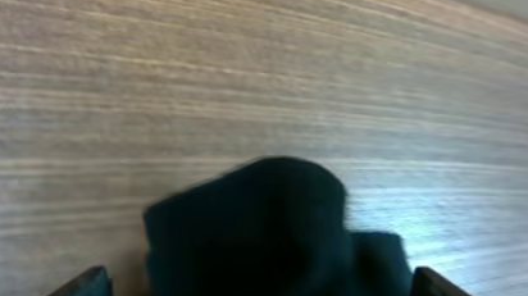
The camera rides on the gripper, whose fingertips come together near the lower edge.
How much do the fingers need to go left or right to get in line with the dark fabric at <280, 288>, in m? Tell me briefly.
Close to 0.006 m to the right.
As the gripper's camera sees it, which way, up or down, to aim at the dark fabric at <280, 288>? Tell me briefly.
It's down.
